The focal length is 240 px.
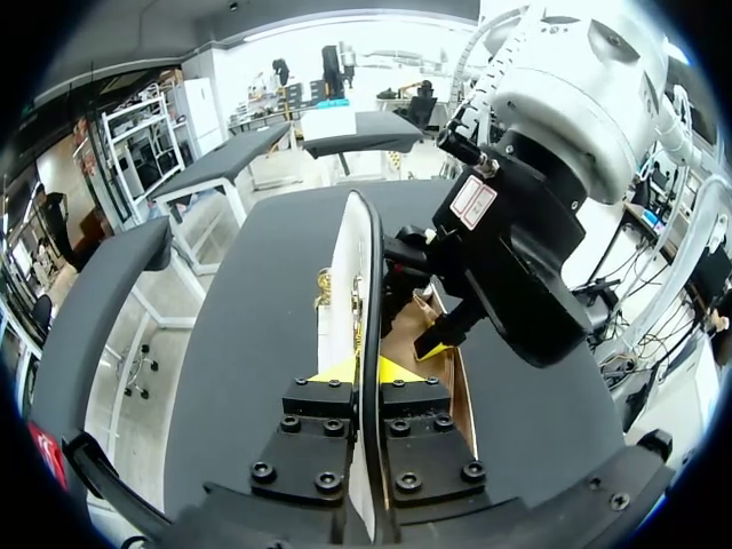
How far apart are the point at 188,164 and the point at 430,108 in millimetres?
4258

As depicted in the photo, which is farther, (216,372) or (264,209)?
(264,209)

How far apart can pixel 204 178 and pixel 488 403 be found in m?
1.566

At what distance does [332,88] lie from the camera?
140.93 inches

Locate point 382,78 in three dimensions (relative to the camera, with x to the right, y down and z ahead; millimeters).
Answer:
(346, -3943, 3769)

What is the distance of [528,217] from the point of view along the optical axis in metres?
0.092

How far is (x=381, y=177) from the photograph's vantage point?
2.483m

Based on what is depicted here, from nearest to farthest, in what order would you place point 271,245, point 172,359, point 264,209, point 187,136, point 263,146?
point 271,245
point 264,209
point 172,359
point 263,146
point 187,136

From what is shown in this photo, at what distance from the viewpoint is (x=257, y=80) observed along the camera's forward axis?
12.420 ft

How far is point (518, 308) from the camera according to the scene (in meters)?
0.090

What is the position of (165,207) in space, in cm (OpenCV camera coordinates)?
(-137.1, -44.0, 119.1)

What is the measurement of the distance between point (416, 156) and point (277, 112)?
3.120m

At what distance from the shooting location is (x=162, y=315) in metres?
1.364

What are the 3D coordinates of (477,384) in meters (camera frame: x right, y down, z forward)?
(0.149, 0.150, 0.272)

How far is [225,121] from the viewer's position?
3.880m

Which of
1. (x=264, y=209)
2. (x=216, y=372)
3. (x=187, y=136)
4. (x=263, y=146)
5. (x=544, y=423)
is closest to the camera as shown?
(x=544, y=423)

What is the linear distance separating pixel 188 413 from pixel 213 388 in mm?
67

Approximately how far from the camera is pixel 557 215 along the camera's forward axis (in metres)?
0.086

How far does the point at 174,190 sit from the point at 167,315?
3.037 ft

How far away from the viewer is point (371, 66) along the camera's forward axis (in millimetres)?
1766

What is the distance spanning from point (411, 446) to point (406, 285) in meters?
0.122

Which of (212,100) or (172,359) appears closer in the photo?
(172,359)

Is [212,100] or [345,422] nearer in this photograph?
[345,422]
